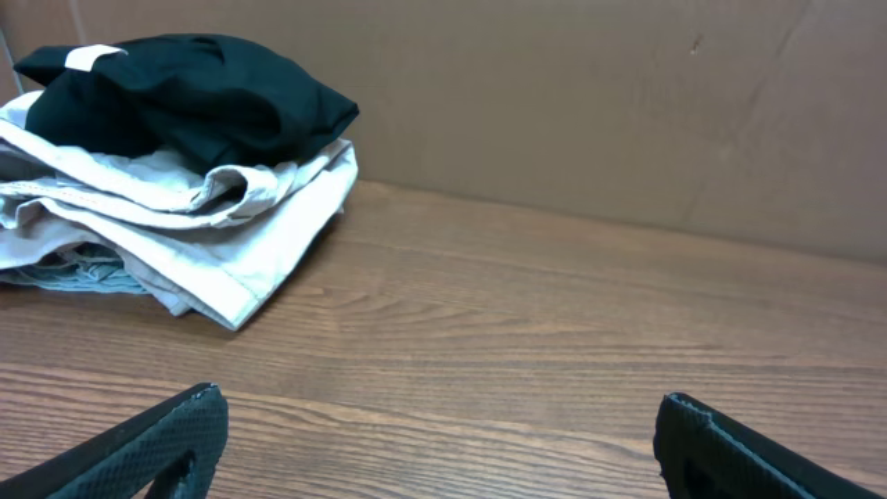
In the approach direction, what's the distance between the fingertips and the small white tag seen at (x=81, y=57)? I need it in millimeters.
278
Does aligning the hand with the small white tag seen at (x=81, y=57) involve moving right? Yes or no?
no
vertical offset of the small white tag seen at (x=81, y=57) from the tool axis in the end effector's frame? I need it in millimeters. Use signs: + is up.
56
